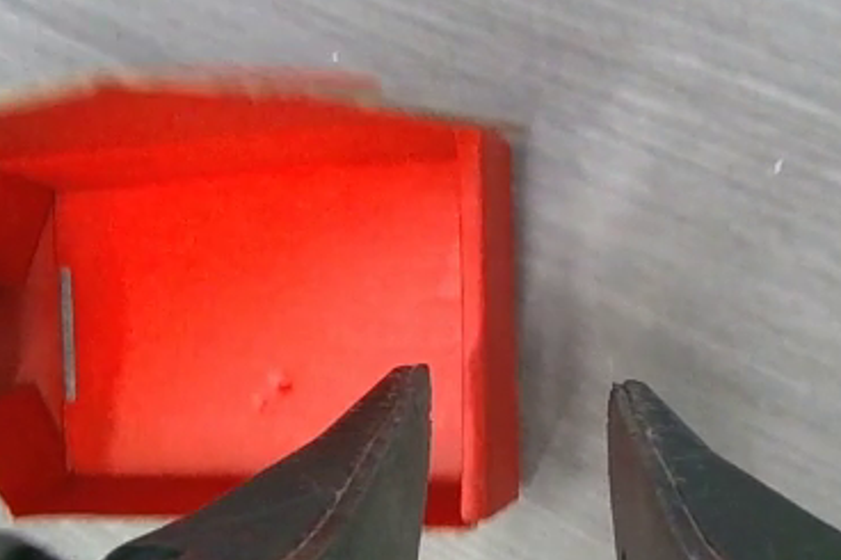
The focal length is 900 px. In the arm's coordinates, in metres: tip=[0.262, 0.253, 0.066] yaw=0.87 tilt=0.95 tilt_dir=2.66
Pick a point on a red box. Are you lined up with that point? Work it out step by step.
Red box: pixel (186, 268)
Spot straight below the gripper: (584, 381)
Offset right in the image ≈ -0.101 m
Offset up in the image ≈ 0.026 m
Image right, in the arm's axes = (cos(yaw), sin(yaw)) = (cos(0.87), sin(0.87)) = (0.645, 0.764)
Image up, in the arm's axes = (-sin(yaw), cos(yaw)) = (-0.764, 0.645)
Move = offset right × image right + offset up × image up = -0.101 × (0.645, 0.764) + 0.026 × (-0.764, 0.645) = (-0.085, -0.060) m
New position = tip + move = (0.262, 0.253) + (-0.085, -0.060) = (0.177, 0.193) m
Distance to move = √((-0.085)² + (-0.060)²) = 0.104 m
Lined up (within 0.02 m)? 0.104 ≥ 0.02, so no
